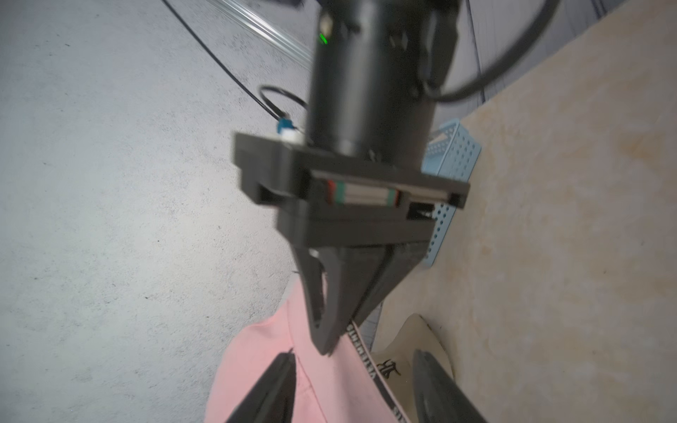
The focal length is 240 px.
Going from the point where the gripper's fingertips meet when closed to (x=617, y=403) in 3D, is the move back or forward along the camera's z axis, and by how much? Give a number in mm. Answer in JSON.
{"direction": "forward", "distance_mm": 109}

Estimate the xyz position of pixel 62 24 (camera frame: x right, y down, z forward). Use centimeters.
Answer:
(-57.4, -37.9, 48.3)

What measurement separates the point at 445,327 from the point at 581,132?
12.68 inches

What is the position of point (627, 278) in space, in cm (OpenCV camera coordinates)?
(27.2, 4.8, 22.8)

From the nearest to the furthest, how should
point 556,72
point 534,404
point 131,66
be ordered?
1. point 534,404
2. point 556,72
3. point 131,66

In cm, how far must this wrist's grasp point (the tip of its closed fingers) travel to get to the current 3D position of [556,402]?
28.2

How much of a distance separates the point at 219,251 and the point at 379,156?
0.548m

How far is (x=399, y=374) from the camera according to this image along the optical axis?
1.241 feet

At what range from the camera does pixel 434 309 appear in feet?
1.391

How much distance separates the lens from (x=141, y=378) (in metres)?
0.448

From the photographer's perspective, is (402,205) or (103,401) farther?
(103,401)

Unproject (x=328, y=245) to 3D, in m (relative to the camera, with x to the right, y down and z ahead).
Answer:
(-0.005, 0.006, 0.071)

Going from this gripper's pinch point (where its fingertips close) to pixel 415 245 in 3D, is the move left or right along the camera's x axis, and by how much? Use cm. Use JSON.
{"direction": "right", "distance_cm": 3.0}

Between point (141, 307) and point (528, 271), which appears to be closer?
point (528, 271)

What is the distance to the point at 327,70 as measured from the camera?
82mm

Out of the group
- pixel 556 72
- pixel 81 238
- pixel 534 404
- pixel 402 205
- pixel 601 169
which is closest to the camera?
pixel 402 205

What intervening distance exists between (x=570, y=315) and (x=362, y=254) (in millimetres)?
302

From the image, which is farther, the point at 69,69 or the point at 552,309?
the point at 69,69

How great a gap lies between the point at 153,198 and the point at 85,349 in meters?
0.278

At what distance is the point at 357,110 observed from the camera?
0.081 metres

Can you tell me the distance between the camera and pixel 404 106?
0.274 feet

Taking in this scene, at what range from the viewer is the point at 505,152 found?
414 millimetres

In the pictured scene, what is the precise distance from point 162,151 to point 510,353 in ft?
2.345

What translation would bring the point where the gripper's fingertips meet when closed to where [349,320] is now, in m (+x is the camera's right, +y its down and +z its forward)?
(0.001, -0.008, 0.016)

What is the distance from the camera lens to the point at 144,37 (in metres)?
0.539

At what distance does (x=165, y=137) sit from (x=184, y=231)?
20.2 cm

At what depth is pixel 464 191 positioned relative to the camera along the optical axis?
112mm
